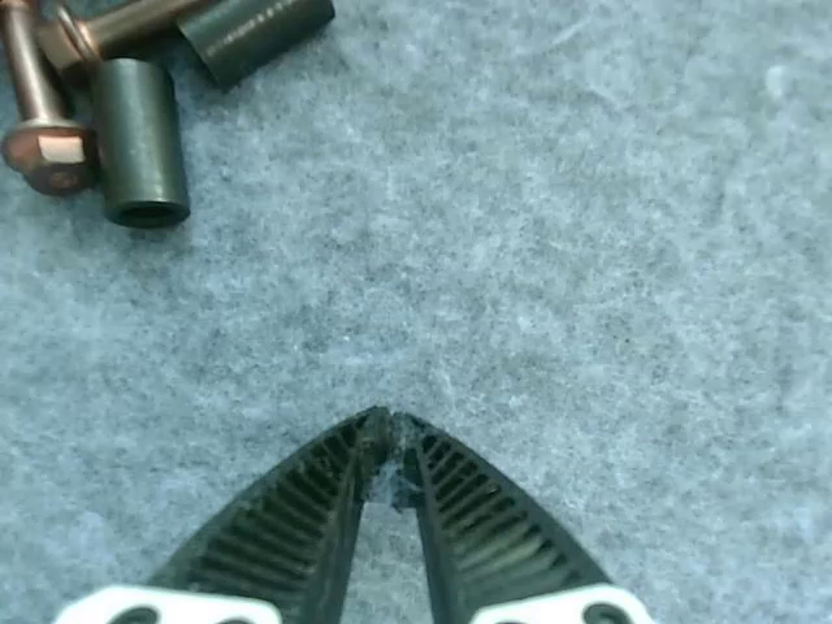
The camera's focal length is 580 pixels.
What's the z-distance of the bolt from the camera, in mm?
130mm.
From the sleeve located at x=141, y=142, how far is the bolt located at x=35, y=120, in mm?
23mm.
Could you estimate how far the sleeve is from the camera, in mm?
132mm.
What's the biggest dimension of the sleeve, in mm?
38mm.
